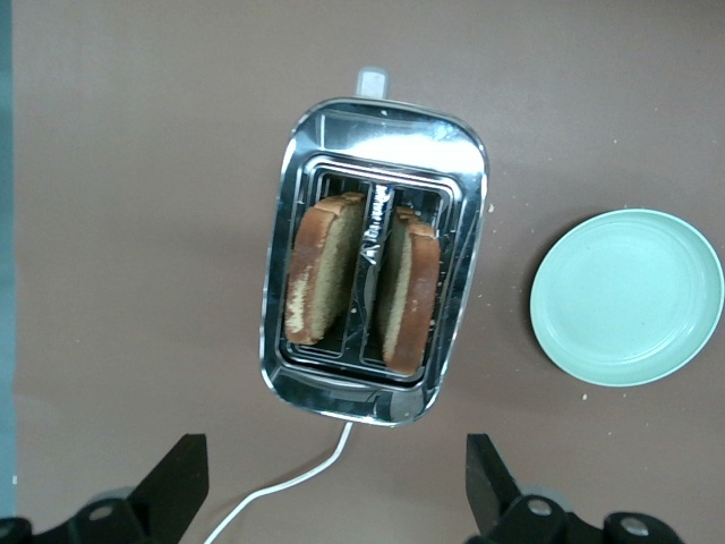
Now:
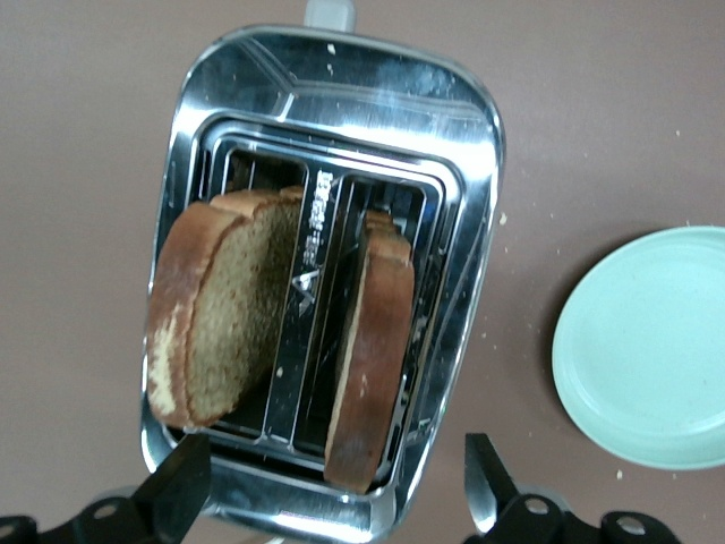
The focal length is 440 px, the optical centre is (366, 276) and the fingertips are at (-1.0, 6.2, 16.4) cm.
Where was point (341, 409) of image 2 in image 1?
[401, 322]
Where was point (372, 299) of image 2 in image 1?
[417, 257]
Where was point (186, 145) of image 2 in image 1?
[293, 171]
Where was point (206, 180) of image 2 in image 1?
[306, 192]
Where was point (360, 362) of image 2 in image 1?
[412, 292]
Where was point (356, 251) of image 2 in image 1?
[390, 234]
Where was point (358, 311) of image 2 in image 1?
[408, 265]
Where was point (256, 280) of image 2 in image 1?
[337, 253]
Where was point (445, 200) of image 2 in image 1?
[454, 199]
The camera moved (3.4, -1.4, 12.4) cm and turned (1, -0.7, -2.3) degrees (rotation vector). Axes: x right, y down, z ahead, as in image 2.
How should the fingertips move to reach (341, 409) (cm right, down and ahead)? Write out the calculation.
Match in image 1: (401, 322)
Lens distortion: small
Corrected for the turn = (401, 322) rotated by (-1, 0.7, 2.3) degrees = (404, 331)
Shift in y = 331 - 409 = -78 px
Pixels from centre = 331 - 276 = 55 px
Depth = (focal length * move down - pixels from centre * move ahead) / shift = (440 * (-1.4) - 55 * 12.4) / (-78) = (-616 - 682) / (-78) = -1298 / (-78) = 16.6 cm
Right of the camera = (x - centre x) * depth / focal length = (341 - 366) * 16.6 / 440 = -0.9 cm
Down from the camera = (y - centre y) * depth / focal length = (409 - 276) * 16.6 / 440 = 5.0 cm
From the fingertips = (right, down, depth) - fingertips = (-0.9, 5.0, 16.6) - (-1.0, 6.2, 16.4) = (0.1, -1.2, 0.2) cm
Between the fingers? maybe
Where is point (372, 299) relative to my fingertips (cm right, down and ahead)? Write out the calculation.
Match in image 1: (417, 257)
Lens distortion: small
Corrected for the turn = (417, 257) rotated by (-1, 0.7, 2.3) degrees = (423, 267)
Shift in x = 423 - 372 = 51 px
Pixels from centre = 423 - 366 = 57 px
Depth = (focal length * move right - pixels from centre * move ahead) / shift = (440 * 3.4 - 57 * 12.4) / 51 = (1496 - 706.8) / 51 = 789.2 / 51 = 15.5 cm
Right of the camera = (x - centre x) * depth / focal length = (372 - 366) * 15.5 / 440 = 0.2 cm
Down from the camera = (y - centre y) * depth / focal length = (299 - 276) * 15.5 / 440 = 0.8 cm
From the fingertips = (right, down, depth) - fingertips = (0.2, 0.8, 15.5) - (-1.0, 6.2, 16.4) = (1.2, -5.4, -0.9) cm
Between the fingers? no
